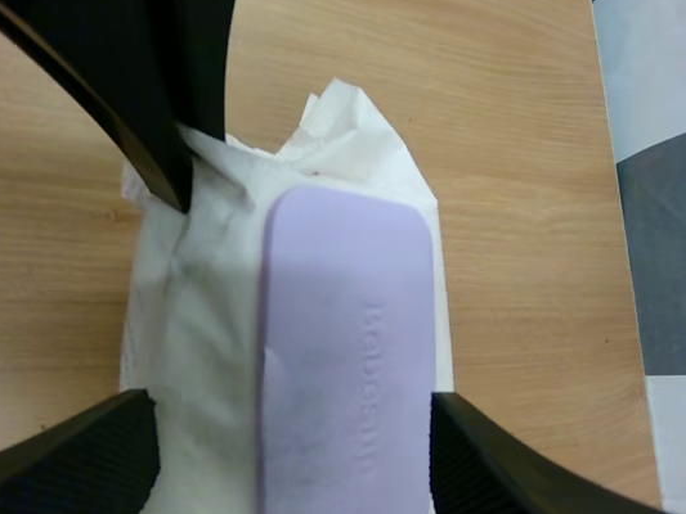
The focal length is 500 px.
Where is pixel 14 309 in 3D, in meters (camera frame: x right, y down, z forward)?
(-0.120, 0.019, 0.181)

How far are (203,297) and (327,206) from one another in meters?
0.04

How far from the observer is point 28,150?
19.4cm

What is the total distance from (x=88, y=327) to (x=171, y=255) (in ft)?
0.27

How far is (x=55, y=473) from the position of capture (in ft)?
0.24

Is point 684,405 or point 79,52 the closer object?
point 79,52

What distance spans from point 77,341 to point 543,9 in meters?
0.36

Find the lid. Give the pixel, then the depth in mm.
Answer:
[346,388], 137 mm

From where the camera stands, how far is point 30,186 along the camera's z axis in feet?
0.63

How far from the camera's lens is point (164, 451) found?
0.13 metres

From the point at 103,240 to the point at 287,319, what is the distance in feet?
0.37

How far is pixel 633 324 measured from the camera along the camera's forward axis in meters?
0.34

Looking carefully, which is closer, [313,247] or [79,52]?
[79,52]

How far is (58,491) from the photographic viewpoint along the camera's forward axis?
75mm

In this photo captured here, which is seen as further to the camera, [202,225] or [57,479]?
[202,225]

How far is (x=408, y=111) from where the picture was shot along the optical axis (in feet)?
0.93

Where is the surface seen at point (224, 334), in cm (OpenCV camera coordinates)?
(-3.0, 2.0, 12.6)

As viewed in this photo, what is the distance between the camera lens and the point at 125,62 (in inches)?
4.05
